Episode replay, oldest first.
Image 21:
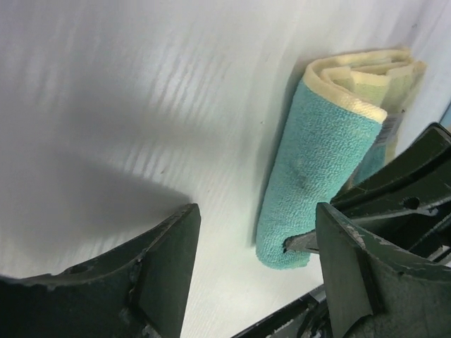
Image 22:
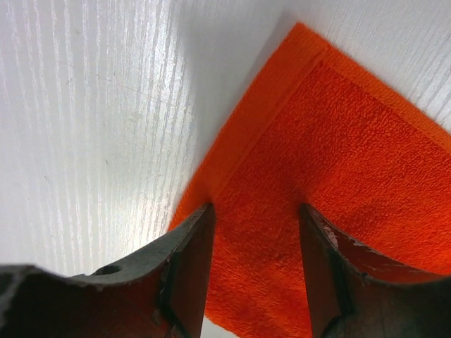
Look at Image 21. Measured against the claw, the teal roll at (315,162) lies right.
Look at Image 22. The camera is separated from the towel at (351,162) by 5 in.
